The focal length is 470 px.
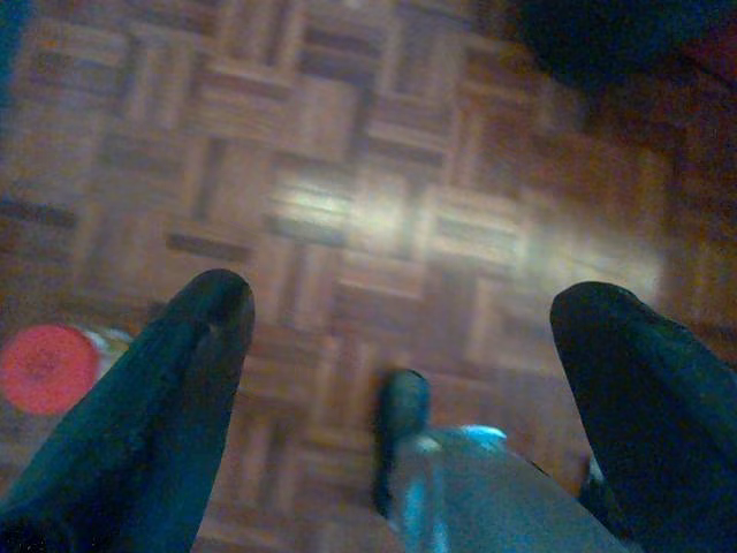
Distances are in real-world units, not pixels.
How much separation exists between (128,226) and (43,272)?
131 millimetres

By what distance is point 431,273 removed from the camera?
2.224 feet

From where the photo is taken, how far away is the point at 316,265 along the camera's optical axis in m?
0.667

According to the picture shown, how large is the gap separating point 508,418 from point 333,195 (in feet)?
1.335

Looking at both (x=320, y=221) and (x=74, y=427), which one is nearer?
(x=74, y=427)

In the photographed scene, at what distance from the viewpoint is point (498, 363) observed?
67.5cm

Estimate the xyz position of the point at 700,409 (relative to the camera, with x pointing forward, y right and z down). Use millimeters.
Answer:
(61, 43, 17)

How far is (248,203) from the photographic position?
2.192ft

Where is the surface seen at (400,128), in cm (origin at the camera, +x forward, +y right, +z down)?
(69.4, 4.1, -22.1)

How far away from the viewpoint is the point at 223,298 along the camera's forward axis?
88 millimetres

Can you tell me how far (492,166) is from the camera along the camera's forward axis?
699 mm

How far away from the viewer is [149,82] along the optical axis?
2.208ft

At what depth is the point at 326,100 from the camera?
27.24 inches

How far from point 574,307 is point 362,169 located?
61.3cm

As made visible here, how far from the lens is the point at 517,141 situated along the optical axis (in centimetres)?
70.3

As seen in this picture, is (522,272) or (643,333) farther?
(522,272)

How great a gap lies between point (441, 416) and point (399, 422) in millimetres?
86

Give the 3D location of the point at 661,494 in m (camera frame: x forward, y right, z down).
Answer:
(0.068, 0.042, 0.031)

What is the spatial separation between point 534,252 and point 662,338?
65.2 cm

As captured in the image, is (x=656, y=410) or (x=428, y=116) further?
(x=428, y=116)

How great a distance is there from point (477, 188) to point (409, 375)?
0.289 metres
